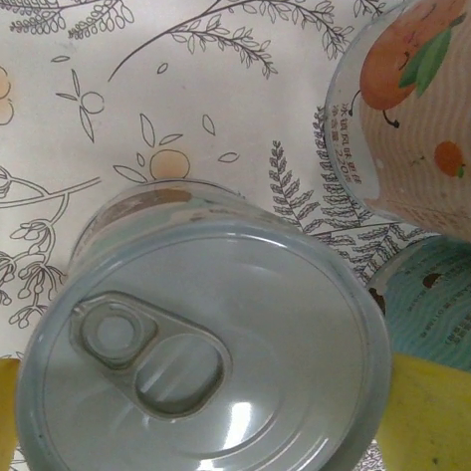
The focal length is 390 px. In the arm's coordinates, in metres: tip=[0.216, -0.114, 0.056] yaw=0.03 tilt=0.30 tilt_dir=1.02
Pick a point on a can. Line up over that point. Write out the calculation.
Can: at (208, 341)
Where the gripper would land: (194, 374)
Gap right in the picture: about 0.000 m
Gap up in the picture: about 0.019 m
Picture right, in the arm's axes = (cos(yaw), sin(yaw)) = (cos(0.03), sin(0.03)) = (1.000, 0.030)
Picture up, in the arm's axes = (-sin(yaw), cos(yaw)) = (-0.030, 1.000)
Move = gap right * picture right + gap up * picture up = 0.000 * (1.000, 0.030) + 0.019 * (-0.030, 1.000) = (-0.001, 0.019) m
New position = tip + move = (0.216, -0.114) + (-0.001, 0.019) = (0.215, -0.095) m
Distance to move = sqrt((-0.001)^2 + 0.019^2) = 0.019 m
Lined up before the move (within 0.02 m)? 0.019 < 0.02, so yes
